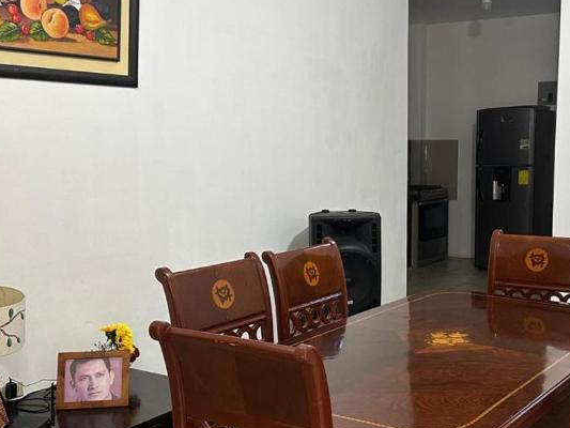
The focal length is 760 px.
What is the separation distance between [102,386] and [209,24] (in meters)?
1.94

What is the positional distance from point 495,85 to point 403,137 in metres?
2.99

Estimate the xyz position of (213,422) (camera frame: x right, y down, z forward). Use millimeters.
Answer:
(-153, 448, 1646)

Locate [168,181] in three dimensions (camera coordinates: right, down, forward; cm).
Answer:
(-56, -15, 383)

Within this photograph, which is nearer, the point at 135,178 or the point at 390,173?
the point at 135,178

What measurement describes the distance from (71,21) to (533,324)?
87.9 inches

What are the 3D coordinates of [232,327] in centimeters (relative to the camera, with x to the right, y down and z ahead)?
(-16, 36, 239)

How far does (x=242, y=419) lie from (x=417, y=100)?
7.30m

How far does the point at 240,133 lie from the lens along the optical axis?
13.8 ft

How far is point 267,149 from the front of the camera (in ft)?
14.4

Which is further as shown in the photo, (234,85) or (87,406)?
(234,85)

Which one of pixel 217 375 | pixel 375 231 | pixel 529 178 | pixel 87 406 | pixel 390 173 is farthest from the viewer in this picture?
pixel 529 178

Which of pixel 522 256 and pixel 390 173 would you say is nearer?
pixel 522 256

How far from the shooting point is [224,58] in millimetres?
4096

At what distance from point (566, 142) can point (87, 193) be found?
2963 millimetres

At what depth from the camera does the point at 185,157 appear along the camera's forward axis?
3.91 m

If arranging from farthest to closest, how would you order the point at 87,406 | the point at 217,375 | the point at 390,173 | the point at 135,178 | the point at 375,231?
the point at 390,173 → the point at 375,231 → the point at 135,178 → the point at 87,406 → the point at 217,375

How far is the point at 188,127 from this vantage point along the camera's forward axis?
3.92m

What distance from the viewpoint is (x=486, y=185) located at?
7.42m

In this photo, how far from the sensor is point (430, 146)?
849 centimetres

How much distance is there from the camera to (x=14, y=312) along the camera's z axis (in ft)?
9.03

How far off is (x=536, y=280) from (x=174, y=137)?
6.16 ft

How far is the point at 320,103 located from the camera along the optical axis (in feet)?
15.6
